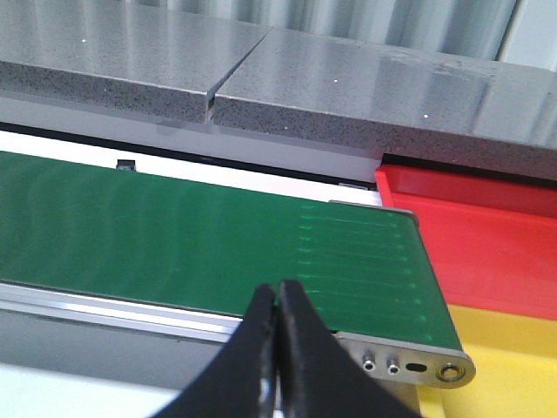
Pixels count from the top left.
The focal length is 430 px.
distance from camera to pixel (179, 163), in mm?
556 millimeters

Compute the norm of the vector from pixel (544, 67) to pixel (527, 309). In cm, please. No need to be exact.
88 centimeters

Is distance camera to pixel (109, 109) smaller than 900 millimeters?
yes

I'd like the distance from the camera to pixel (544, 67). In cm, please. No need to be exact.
101 centimeters

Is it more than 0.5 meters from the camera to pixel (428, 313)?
no

